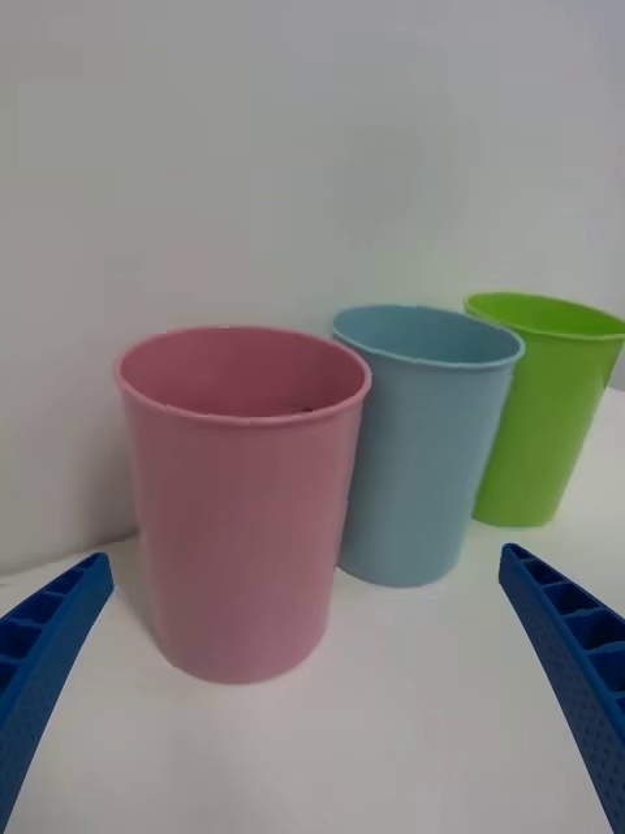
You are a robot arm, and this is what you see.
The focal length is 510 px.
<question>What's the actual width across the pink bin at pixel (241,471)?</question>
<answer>roughly 139 mm</answer>
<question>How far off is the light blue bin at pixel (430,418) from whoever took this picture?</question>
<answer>roughly 387 mm</answer>
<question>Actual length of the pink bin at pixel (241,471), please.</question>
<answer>roughly 263 mm</answer>
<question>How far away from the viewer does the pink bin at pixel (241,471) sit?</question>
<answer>roughly 283 mm</answer>
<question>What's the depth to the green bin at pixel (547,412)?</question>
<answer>roughly 495 mm</answer>
